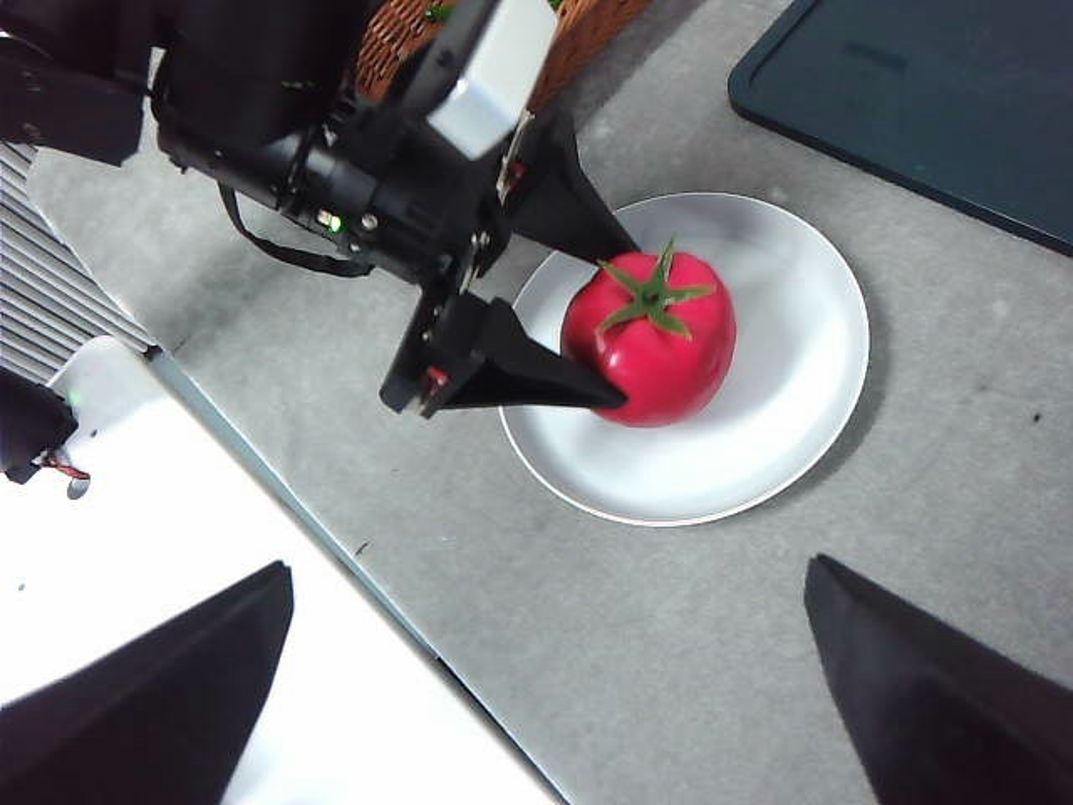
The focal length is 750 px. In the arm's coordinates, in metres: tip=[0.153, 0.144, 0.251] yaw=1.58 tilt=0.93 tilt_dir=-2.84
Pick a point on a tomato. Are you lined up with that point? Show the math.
Tomato: pixel (654, 344)
Where the gripper would land if it went straight down: (748, 728)
Offset right in the picture: about -0.012 m
Offset up in the picture: about 0.142 m
Picture right, in the arm's axes = (cos(yaw), sin(yaw)) = (cos(1.58), sin(1.58)) = (-0.009, 1.000)
Picture up, in the arm's axes = (-sin(yaw), cos(yaw)) = (-1.000, -0.009)
Move = offset right * picture right + offset up * picture up = -0.012 * (-0.009, 1.000) + 0.142 * (-1.000, -0.009) = (-0.142, -0.013) m
Target = tip + move = (0.153, 0.144) + (-0.142, -0.013) = (0.011, 0.131) m
Length of the move = sqrt((-0.142)^2 + (-0.013)^2) = 0.143 m
Lined up (within 0.02 m)? 0.143 >= 0.02, so no
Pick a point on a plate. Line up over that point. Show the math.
Plate: pixel (788, 421)
Where the gripper would land if it went straight down: (748, 728)
Offset right in the picture: about 0.035 m
Offset up in the picture: about 0.131 m
Picture right, in the arm's axes = (cos(yaw), sin(yaw)) = (cos(1.58), sin(1.58)) = (-0.009, 1.000)
Picture up, in the arm's axes = (-sin(yaw), cos(yaw)) = (-1.000, -0.009)
Move = offset right * picture right + offset up * picture up = 0.035 * (-0.009, 1.000) + 0.131 * (-1.000, -0.009) = (-0.131, 0.034) m
Target = tip + move = (0.153, 0.144) + (-0.131, 0.034) = (0.022, 0.178) m
Length of the move = sqrt((-0.131)^2 + 0.034^2) = 0.135 m
Lined up to begin with (within 0.02 m)? 0.135 >= 0.02, so no
